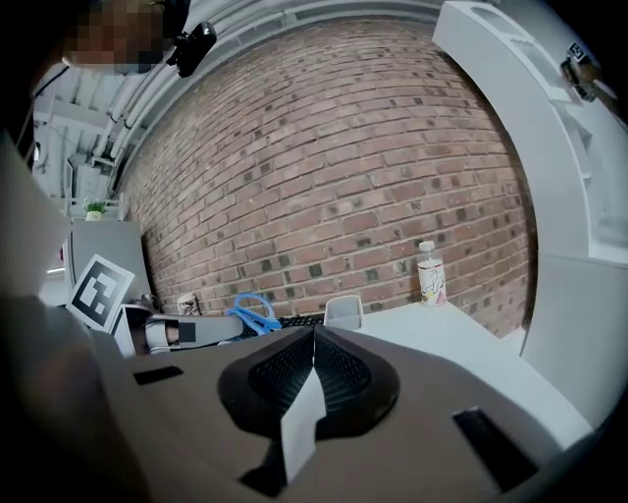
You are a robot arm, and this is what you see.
What is the depth value of pixel column 390, row 244? No need to be exact. 433 mm
What's the 3D distance pixel column 433, row 175 to pixel column 347, row 124? No need to be exact. 338 mm
Estimate how far from the lens pixel column 259, row 349 is. No need to be exact. 70 mm
